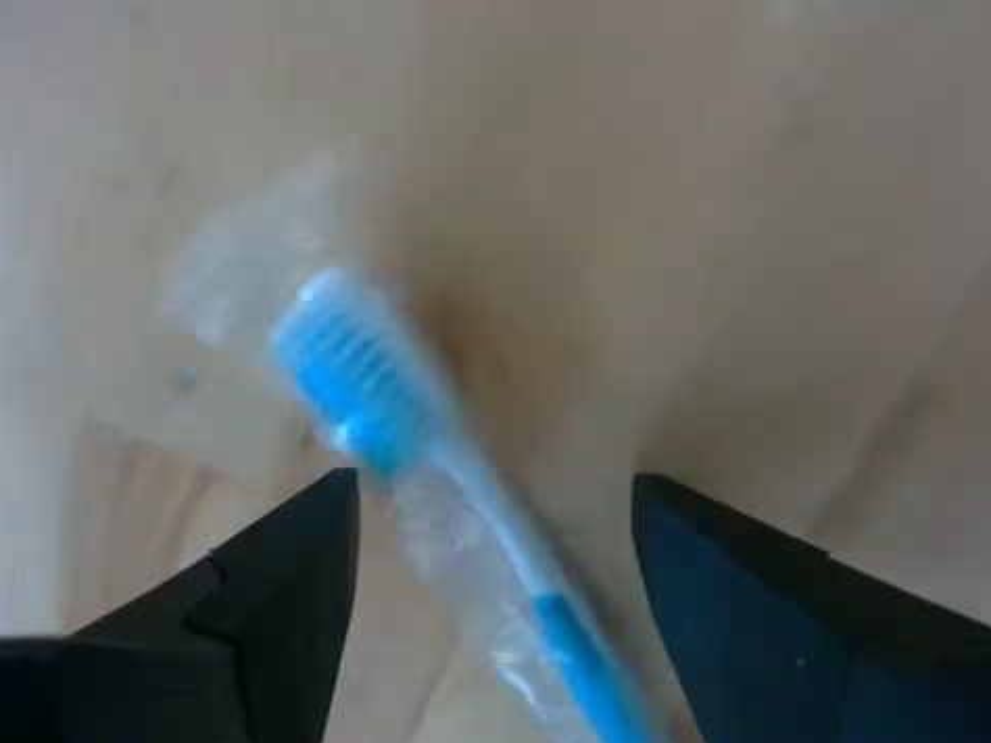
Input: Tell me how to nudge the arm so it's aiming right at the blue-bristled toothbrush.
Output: 24 millimeters to the left, then 22 millimeters up.
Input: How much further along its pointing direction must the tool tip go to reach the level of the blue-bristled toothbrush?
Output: 8 millimeters.
